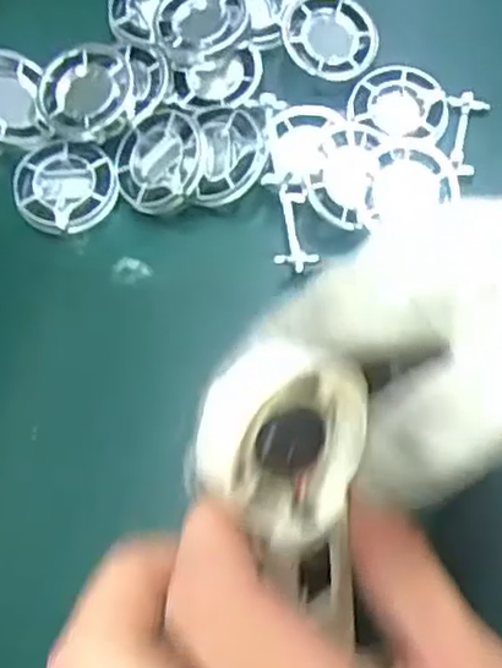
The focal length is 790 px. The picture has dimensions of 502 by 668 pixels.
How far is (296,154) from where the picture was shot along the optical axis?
0.301 meters

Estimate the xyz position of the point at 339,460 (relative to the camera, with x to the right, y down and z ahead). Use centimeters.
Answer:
(2.1, 3.0, 18.4)

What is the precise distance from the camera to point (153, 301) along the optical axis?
0.999 ft

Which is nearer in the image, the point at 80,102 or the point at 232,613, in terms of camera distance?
the point at 232,613

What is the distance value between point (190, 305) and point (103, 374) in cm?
4.1

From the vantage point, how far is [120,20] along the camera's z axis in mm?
343

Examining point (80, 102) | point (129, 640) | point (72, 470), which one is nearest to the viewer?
point (129, 640)

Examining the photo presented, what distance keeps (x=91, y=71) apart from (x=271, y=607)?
0.773 feet

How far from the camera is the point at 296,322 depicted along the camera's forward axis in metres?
0.191

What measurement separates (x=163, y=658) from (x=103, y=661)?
0.011 metres

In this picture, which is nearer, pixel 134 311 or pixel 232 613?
pixel 232 613

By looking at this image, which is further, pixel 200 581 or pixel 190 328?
pixel 190 328

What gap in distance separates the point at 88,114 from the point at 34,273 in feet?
0.210

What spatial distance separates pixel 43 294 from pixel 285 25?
0.482ft

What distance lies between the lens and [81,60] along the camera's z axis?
0.319m

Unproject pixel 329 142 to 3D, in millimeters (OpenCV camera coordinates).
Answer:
(30, -71, 298)

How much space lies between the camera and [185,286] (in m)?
0.306

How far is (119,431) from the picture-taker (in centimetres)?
29.1

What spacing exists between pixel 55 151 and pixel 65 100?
1.9cm

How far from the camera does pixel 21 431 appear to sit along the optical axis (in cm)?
29.0

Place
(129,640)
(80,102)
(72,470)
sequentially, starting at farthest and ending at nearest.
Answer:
(80,102) > (72,470) > (129,640)

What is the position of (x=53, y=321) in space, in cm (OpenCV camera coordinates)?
(-7.2, -0.4, 29.9)

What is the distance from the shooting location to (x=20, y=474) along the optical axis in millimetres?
286
